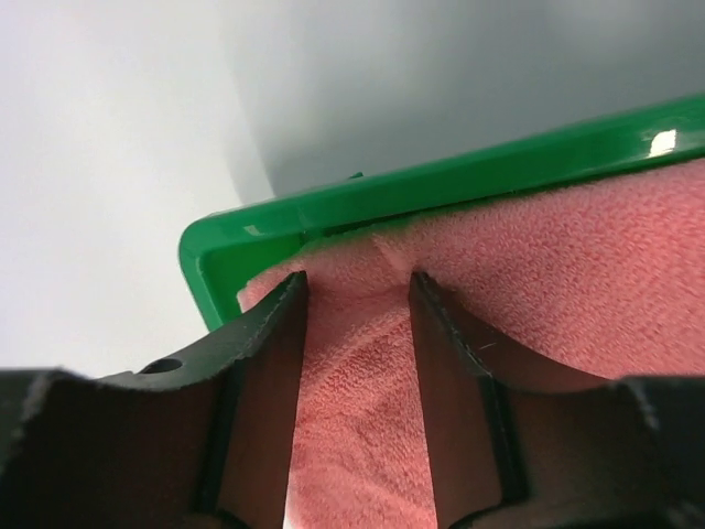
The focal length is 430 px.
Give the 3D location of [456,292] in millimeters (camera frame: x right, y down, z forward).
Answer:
(31, 9, 128)

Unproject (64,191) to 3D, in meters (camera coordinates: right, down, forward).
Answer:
(-0.211, -0.052, 0.297)

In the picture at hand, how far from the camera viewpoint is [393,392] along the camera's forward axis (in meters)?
0.142

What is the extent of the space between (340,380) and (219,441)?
0.266 feet

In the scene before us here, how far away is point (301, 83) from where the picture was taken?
0.207 m

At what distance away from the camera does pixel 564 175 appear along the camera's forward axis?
0.101m

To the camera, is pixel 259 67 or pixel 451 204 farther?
pixel 259 67

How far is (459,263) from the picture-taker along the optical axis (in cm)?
12.4

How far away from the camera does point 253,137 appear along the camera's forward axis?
0.226m

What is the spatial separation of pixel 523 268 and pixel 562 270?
1.0 centimetres

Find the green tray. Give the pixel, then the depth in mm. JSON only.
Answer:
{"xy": [441, 186], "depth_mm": 113}

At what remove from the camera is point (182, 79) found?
0.234 metres

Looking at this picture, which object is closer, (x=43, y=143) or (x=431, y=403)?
(x=431, y=403)

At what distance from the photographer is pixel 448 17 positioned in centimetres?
17.4

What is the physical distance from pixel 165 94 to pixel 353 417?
0.210m

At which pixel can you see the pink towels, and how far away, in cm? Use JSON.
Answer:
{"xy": [530, 276], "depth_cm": 11.9}

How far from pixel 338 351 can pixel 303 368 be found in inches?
0.55

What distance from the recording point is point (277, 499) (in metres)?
0.100
